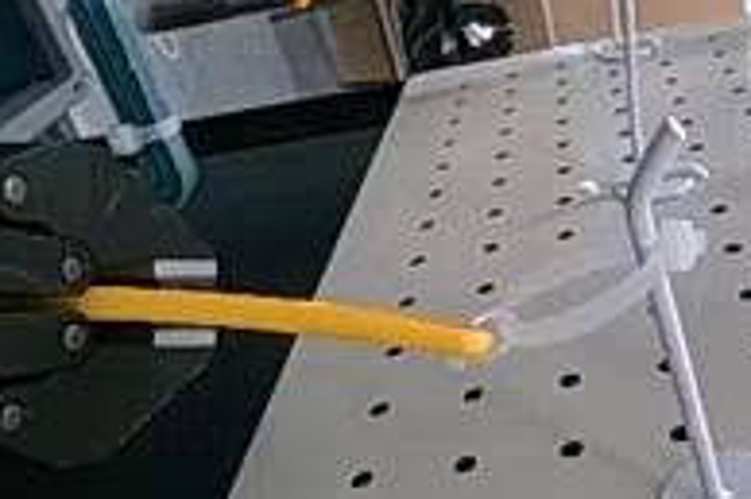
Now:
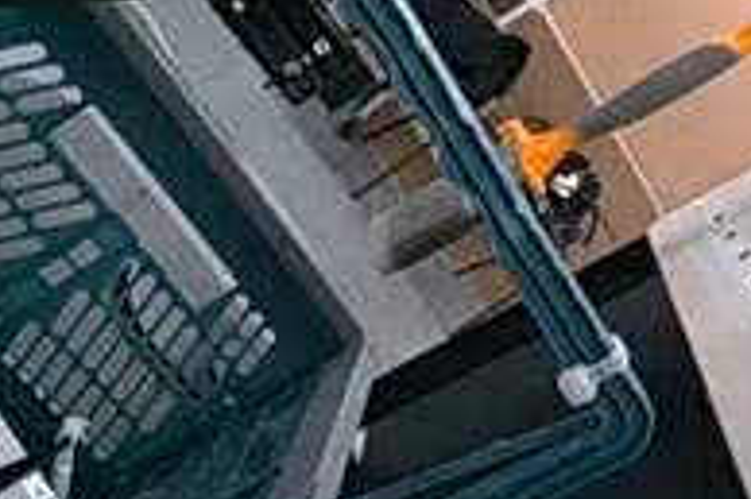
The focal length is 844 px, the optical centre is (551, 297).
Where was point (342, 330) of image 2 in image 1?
[52, 59]
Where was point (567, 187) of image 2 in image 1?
[479, 36]
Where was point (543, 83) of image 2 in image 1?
out of view
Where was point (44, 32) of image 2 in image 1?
out of view
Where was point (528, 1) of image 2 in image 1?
out of view
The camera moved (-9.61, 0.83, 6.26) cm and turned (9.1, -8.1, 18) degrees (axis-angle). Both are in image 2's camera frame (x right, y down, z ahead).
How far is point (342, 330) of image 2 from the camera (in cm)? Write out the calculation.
Same point in image 1: (52, 59)
Lens distortion: small
Corrected for the turn = (52, 59) rotated by (-9.1, 8.1, -18) degrees = (183, 340)
Disparity in x = 183 - 342 = -159 px
Pixels from centre = 183 - 551 = -368 px
Depth = (focal length × move right - pixels from centre × move ahead) / disparity = (844 × (-9.61) - (-368) × 6.26) / (-159) = (-8110.84 - (-2303.68)) / (-159) = -5807.16 / (-159) = 36.5 cm
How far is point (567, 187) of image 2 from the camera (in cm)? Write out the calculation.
Same point in image 1: (479, 36)
Lens distortion: small
Corrected for the turn = (479, 36) rotated by (-9.1, 8.1, -18) degrees = (544, 192)
Disparity in x = 544 - 567 = -23 px
Pixels from centre = 544 - 551 = -7 px
Depth = (focal length × move right - pixels from centre × move ahead) / disparity = (844 × (-9.61) - (-7) × 6.26) / (-23) = (-8110.84 - (-43.82)) / (-23) = -8067.02 / (-23) = 350.7 cm
